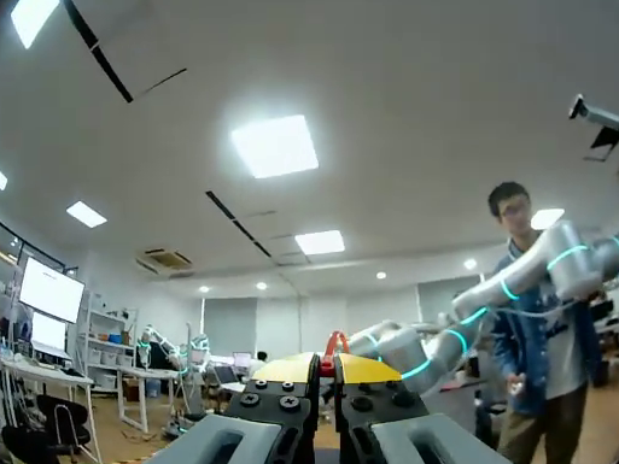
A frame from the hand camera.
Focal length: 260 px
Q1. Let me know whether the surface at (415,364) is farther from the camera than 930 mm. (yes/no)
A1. no

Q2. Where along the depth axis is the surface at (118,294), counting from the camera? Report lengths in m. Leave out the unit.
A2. 3.857

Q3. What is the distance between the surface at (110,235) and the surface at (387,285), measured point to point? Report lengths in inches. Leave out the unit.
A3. 211.3

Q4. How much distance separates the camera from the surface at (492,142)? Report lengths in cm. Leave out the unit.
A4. 177.1

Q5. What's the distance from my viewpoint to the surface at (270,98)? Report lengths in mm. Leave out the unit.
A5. 1577

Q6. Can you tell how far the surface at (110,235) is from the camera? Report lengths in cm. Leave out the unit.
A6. 313.1

